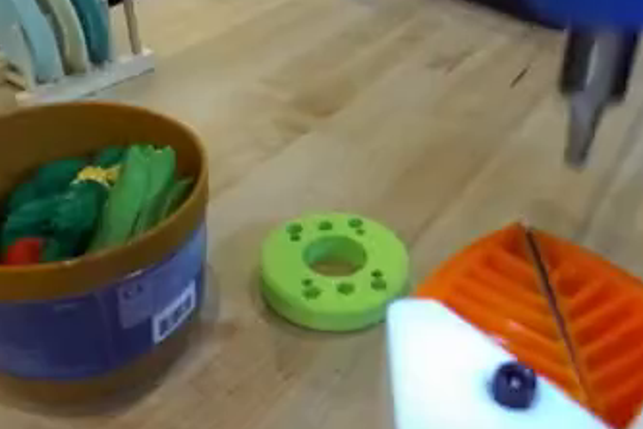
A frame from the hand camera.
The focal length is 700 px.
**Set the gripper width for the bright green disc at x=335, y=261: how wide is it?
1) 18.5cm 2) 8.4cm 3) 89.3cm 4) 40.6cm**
2

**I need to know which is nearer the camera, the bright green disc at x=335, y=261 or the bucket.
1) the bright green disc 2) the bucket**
2

